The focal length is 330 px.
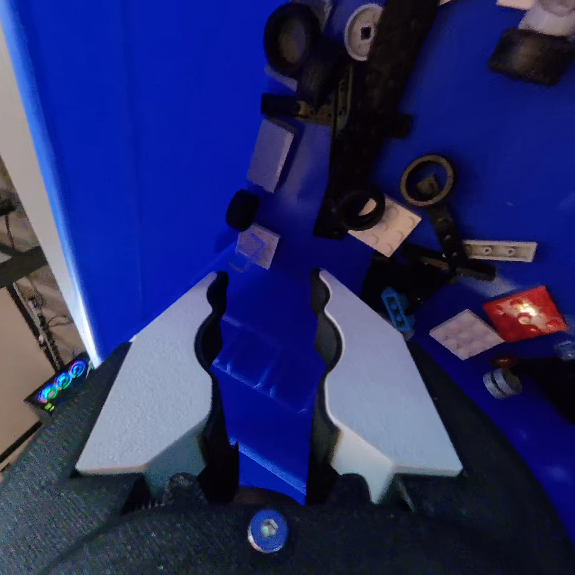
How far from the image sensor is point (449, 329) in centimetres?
17.9

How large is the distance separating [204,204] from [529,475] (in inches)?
5.66

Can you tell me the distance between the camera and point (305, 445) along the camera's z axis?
139mm

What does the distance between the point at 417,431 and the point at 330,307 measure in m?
0.048

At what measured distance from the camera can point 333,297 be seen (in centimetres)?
11.4

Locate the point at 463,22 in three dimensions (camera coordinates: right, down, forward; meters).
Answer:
(0.057, -0.085, 0.117)

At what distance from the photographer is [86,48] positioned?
7.6 centimetres

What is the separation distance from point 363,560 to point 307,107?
155 millimetres

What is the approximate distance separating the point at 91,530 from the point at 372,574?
44 millimetres

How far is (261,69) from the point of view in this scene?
0.141 m

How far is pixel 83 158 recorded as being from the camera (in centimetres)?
8.9

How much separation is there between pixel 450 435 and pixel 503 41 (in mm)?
114

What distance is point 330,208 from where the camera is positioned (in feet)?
0.530

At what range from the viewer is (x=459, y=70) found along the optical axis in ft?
0.407

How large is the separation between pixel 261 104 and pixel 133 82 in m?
0.073

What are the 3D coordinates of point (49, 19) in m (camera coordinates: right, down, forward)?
(-0.049, -0.054, 0.068)

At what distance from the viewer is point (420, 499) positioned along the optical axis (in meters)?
0.057

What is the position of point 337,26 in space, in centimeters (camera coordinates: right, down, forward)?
(1.8, -9.6, 13.1)
